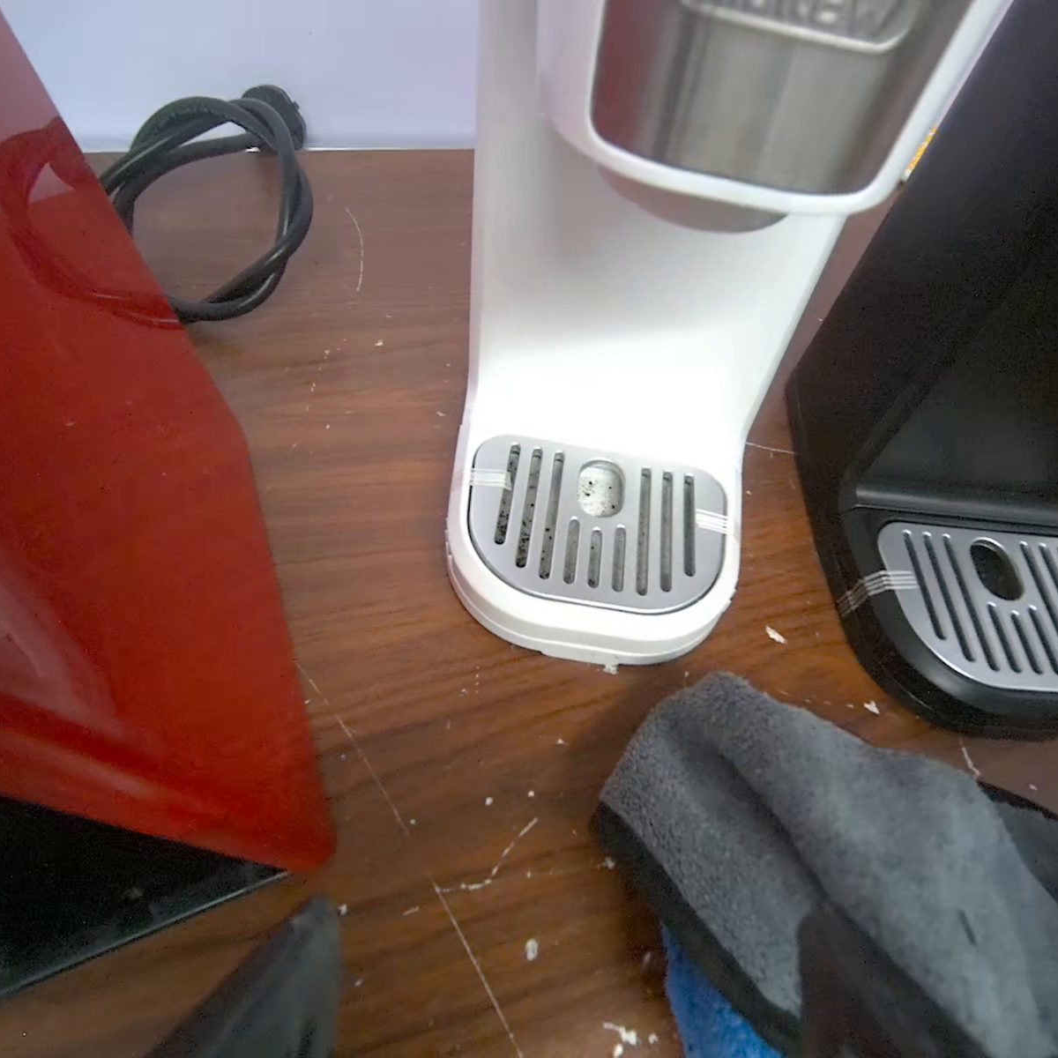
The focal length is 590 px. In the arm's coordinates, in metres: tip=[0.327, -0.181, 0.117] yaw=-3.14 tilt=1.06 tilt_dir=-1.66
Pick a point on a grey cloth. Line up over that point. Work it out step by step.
Grey cloth: at (783, 817)
Going straight down, the gripper lands at: (508, 930)
Offset right in the image ≈ 0.062 m
Offset up in the image ≈ 0.020 m
Image right, in the arm's axes = (cos(yaw), sin(yaw)) = (cos(-3.14), sin(-3.14)) = (-1.000, -0.002)
Image up, in the arm's axes = (-sin(yaw), cos(yaw)) = (0.002, -1.000)
Move = offset right × image right + offset up × image up = 0.062 × (-1.000, -0.002) + 0.020 × (0.002, -1.000) = (-0.062, -0.020) m
New position = tip + move = (0.327, -0.181) + (-0.062, -0.020) = (0.265, -0.201) m
Length of the move = √((-0.062)² + (-0.020)²) = 0.065 m
Lined up to begin with (within 0.02 m)? 0.065 ≥ 0.02, so no
